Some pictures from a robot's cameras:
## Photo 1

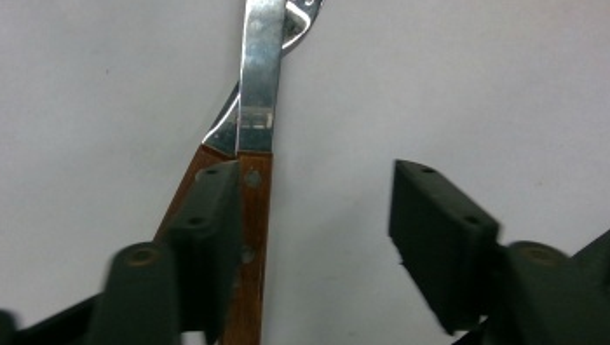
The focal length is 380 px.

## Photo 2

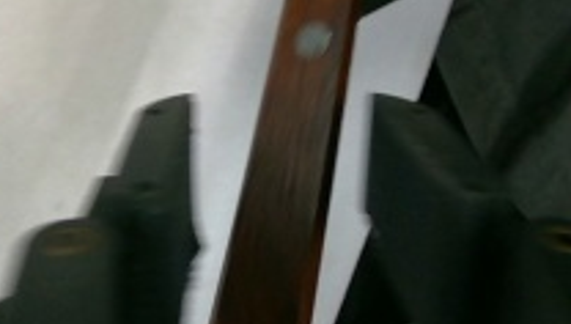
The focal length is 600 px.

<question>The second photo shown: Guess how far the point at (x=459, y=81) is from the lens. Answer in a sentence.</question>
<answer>The z-distance from the camera to the point at (x=459, y=81) is 0.263 metres.</answer>
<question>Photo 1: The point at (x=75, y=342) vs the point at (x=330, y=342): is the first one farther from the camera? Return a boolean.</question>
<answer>false</answer>
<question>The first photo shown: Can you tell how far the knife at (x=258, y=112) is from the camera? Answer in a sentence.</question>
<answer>In camera coordinates, the knife at (x=258, y=112) has a depth of 0.139 metres.</answer>
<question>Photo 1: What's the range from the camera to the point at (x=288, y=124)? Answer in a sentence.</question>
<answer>The point at (x=288, y=124) has a depth from the camera of 0.144 metres.</answer>
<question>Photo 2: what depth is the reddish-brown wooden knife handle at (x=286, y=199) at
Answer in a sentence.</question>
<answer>Along the camera's viewing axis, the reddish-brown wooden knife handle at (x=286, y=199) is 0.113 metres out.</answer>
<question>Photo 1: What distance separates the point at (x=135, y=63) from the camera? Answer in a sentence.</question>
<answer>The depth at the point at (x=135, y=63) is 0.134 metres.</answer>
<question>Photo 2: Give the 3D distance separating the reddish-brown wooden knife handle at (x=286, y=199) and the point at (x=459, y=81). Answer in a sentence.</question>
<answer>The real-world distance between the reddish-brown wooden knife handle at (x=286, y=199) and the point at (x=459, y=81) is approximately 0.173 metres.</answer>
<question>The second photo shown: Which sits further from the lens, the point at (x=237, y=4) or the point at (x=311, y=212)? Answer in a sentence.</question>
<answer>Of the pair the point at (x=311, y=212) and the point at (x=237, y=4), the one farther out is the point at (x=237, y=4).</answer>
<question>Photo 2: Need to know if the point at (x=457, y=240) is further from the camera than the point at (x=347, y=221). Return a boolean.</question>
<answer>false</answer>
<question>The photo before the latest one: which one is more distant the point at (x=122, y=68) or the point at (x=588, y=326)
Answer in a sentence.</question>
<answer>Between the point at (x=588, y=326) and the point at (x=122, y=68), the one that lies farther from the camera is the point at (x=122, y=68).</answer>
